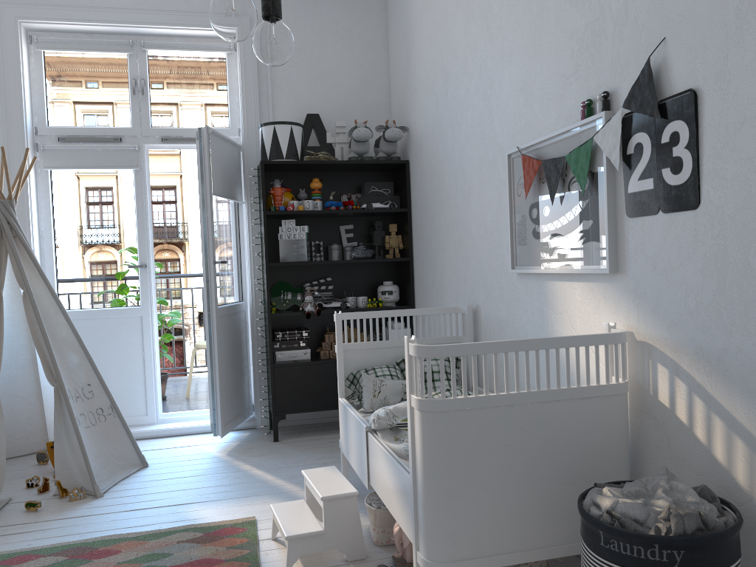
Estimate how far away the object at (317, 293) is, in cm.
422.4
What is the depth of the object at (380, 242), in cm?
424.3
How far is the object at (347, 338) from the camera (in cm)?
423.5
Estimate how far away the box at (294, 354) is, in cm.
411.6
